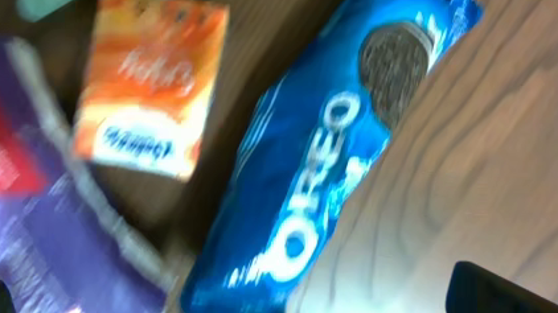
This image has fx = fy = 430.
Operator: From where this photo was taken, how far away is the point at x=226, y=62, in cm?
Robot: 20
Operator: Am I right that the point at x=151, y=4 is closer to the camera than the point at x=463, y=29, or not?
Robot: Yes
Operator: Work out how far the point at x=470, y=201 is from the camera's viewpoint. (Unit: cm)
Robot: 23
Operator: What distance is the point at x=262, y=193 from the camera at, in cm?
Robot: 18
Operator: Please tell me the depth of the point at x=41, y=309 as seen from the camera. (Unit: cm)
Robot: 14
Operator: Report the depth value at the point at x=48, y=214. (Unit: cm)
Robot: 14
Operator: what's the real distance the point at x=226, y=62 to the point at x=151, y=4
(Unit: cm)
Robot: 5
